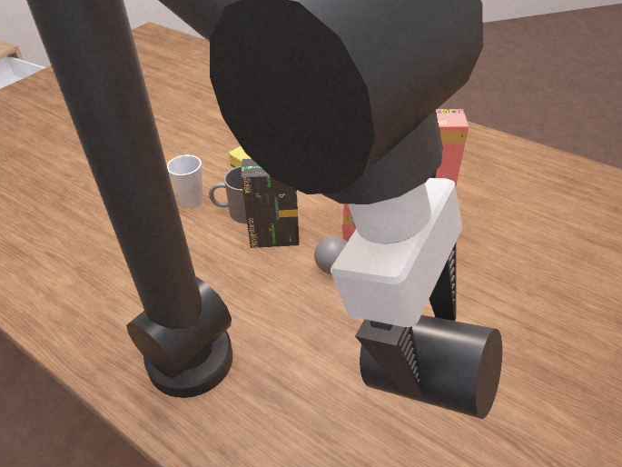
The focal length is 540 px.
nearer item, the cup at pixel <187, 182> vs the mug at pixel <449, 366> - the mug
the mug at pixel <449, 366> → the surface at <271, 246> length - 68.0 centimeters
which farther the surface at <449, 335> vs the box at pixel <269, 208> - the box at pixel <269, 208>
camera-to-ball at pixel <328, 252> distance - 96.1 centimeters
